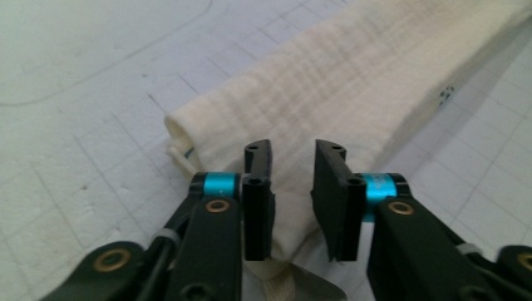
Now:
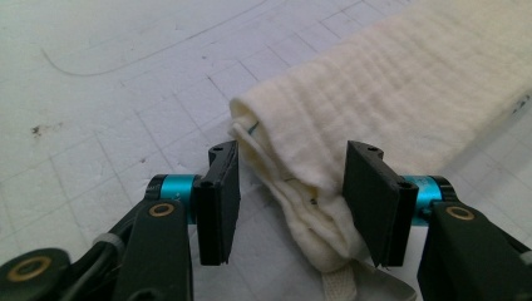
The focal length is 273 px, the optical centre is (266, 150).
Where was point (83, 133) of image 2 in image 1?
[19, 166]
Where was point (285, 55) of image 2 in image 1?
[226, 66]
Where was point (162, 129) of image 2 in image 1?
[103, 153]
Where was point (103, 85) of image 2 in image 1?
[39, 113]
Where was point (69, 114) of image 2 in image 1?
[3, 147]
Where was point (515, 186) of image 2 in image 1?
[443, 174]
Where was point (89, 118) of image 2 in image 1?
[25, 149]
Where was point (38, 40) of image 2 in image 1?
out of view
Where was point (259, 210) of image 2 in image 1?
hidden
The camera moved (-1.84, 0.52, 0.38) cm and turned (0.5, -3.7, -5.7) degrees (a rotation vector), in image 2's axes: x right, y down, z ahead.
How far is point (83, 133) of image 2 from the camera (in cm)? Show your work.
In image 1: (19, 166)
Lens distortion: small
Without the rotation = (19, 166) rotated by (-0.5, 3.7, 5.7) degrees = (49, 145)
Shift in x = 49 - 83 = -34 px
Pixels from centre = 49 - 266 = -217 px
Depth = (focal length * move right - pixels from centre * move ahead) / shift = (273 * (-1.84) - (-217) * 0.38) / (-34) = (-502.32 - (-82.46)) / (-34) = -419.86 / (-34) = 12.3 cm
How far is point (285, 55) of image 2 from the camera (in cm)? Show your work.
In image 1: (226, 66)
Lens distortion: small
Without the rotation = (226, 66) rotated by (-0.5, 3.7, 5.7) degrees = (252, 66)
Shift in x = 252 - 285 = -33 px
Pixels from centre = 252 - 266 = -14 px
Depth = (focal length * move right - pixels from centre * move ahead) / shift = (273 * (-1.84) - (-14) * 0.38) / (-33) = (-502.32 - (-5.32)) / (-33) = -497 / (-33) = 15.1 cm
